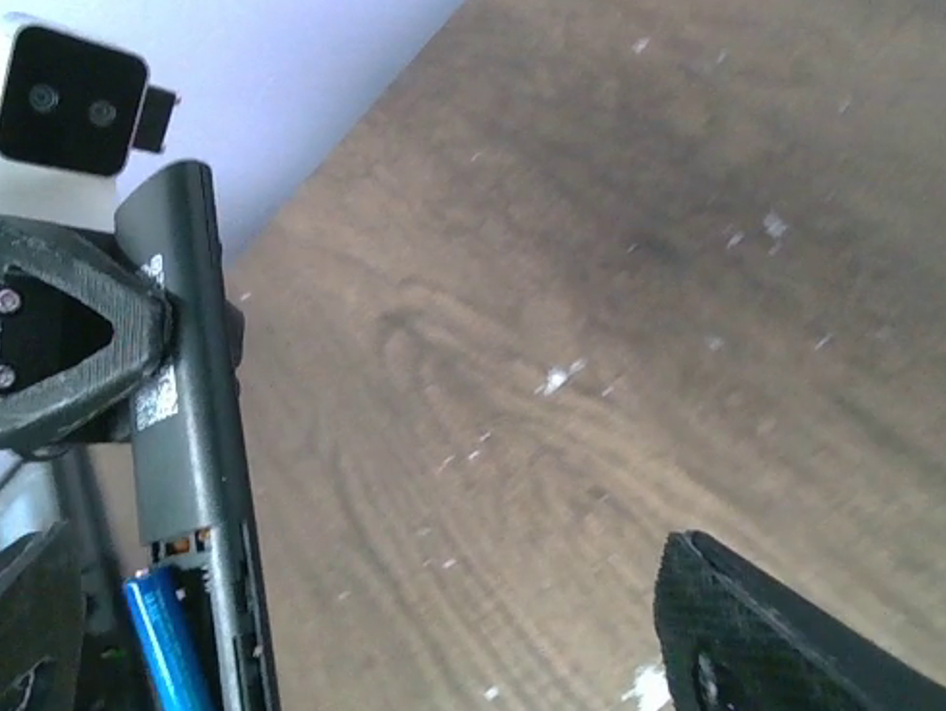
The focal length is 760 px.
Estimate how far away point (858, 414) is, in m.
0.323
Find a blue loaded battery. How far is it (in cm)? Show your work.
Position in the image: (165, 634)
Opposite edges: (153, 677), (199, 662)
Size in pixels = √((199 - 153)² + (677 - 662)²) = 48 px
Real size ≈ 1.0 cm
Distance = focal length · real size / size in pixels = 760 · 1.0 / 48 = 15.8 cm
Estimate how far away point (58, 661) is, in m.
0.079
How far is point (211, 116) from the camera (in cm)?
68.6
